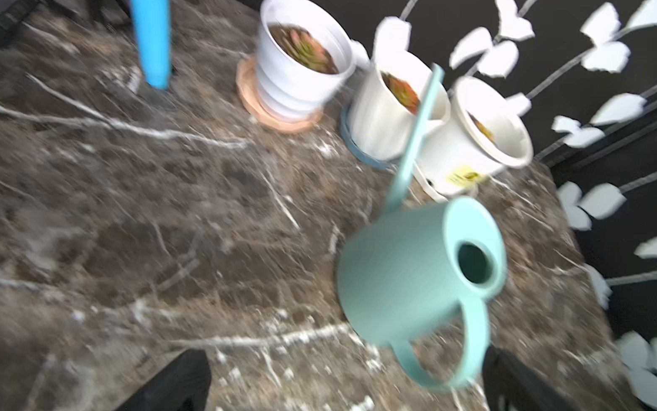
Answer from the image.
point <331, 403> or point <605, 207> in front = Point <331, 403>
camera-to-point <388, 103> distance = 14.9 inches
sensor-to-point <92, 357> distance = 9.6 inches
point <393, 256> z distance from camera = 10.8 inches
camera range to point <590, 47> = 21.6 inches
line length point <331, 403> to point <393, 256> = 6.4 inches
